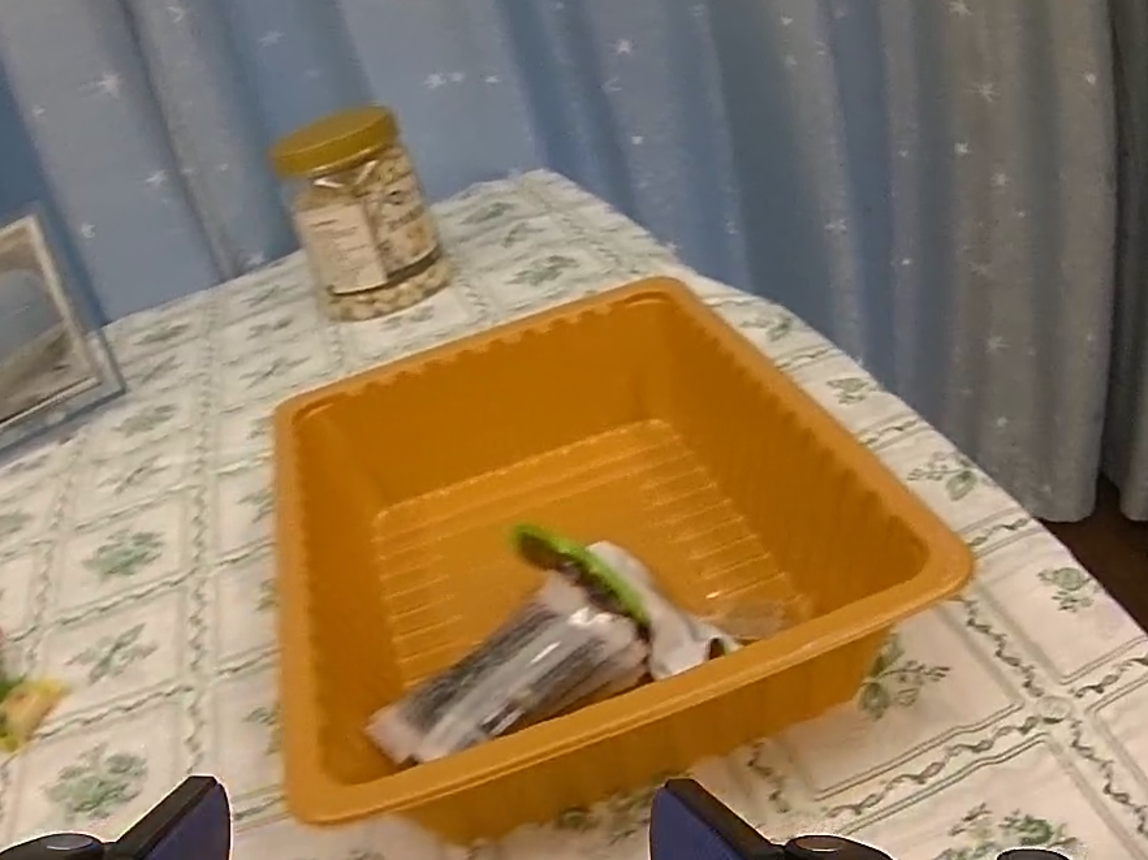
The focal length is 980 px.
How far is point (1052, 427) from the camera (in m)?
1.23
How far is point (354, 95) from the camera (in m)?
0.88
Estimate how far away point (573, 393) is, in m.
0.48
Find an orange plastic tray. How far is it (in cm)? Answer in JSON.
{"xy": [626, 418], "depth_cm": 48.3}
